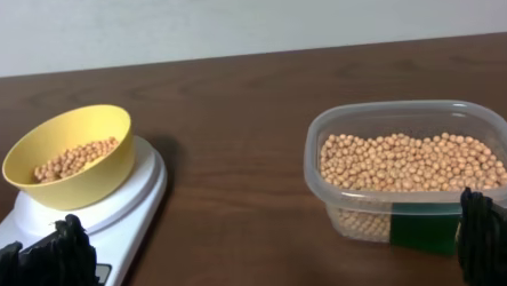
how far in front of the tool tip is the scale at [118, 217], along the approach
The scale at [118, 217] is 19 cm ahead.

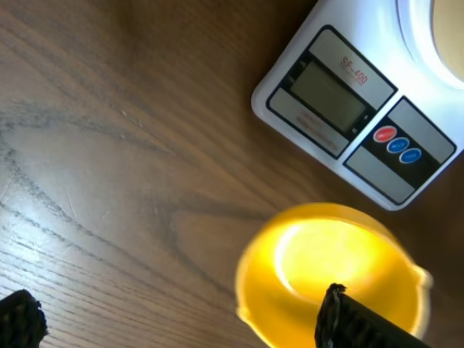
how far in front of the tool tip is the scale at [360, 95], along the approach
The scale at [360, 95] is 15 cm ahead.

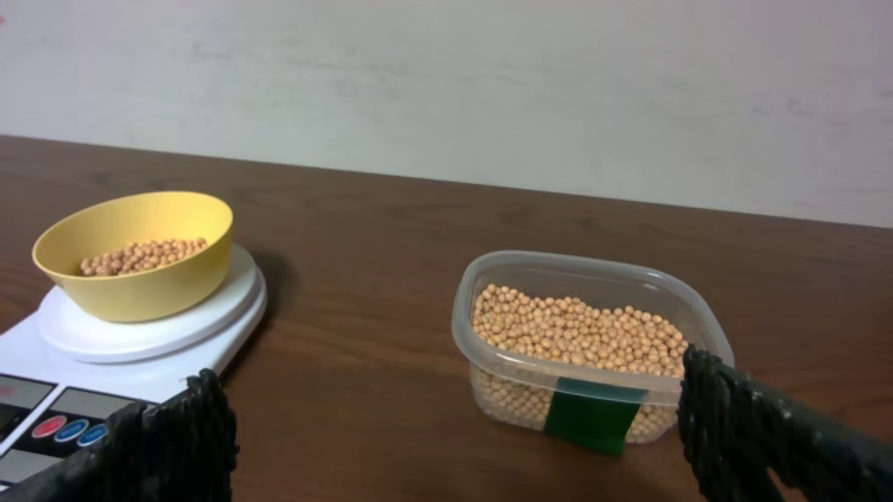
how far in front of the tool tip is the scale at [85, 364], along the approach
The scale at [85, 364] is 15 cm ahead.

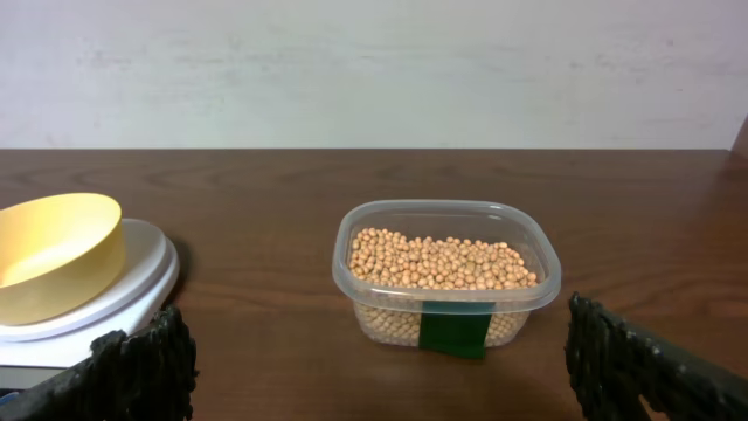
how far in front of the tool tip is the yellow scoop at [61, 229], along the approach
The yellow scoop at [61, 229] is 21 cm ahead.

